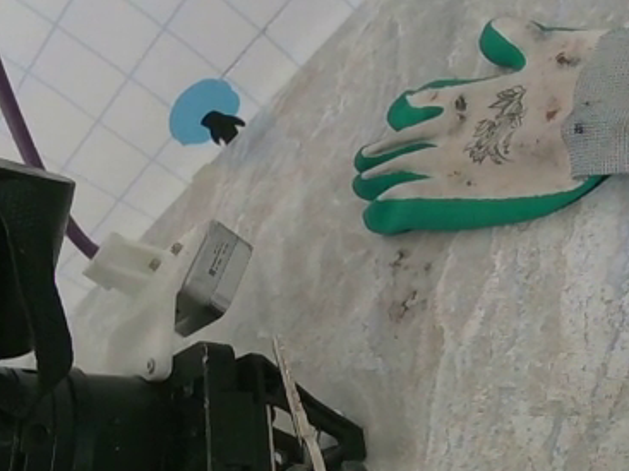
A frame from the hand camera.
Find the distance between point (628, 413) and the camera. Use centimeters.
22.5 cm from the camera.

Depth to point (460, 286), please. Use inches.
Looks like 12.6 in.

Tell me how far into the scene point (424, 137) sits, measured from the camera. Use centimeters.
The camera is 36.8 cm from point (424, 137).

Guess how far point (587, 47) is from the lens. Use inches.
I'd estimate 12.0 in.

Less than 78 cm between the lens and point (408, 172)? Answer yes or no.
Yes

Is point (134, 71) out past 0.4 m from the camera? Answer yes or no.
Yes

